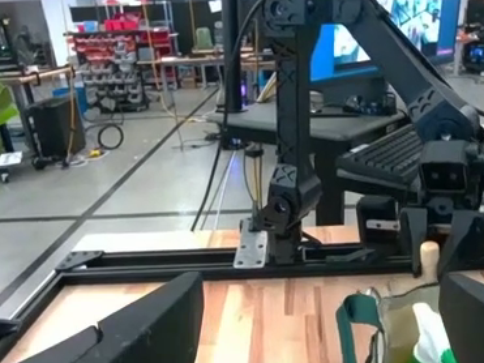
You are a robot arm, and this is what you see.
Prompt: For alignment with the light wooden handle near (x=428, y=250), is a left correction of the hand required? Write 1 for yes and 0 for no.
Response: 0

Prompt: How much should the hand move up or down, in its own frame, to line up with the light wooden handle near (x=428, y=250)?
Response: The gripper should go 10.5 cm down.

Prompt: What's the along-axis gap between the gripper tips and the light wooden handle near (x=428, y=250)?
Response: I'd say 25.7 cm.

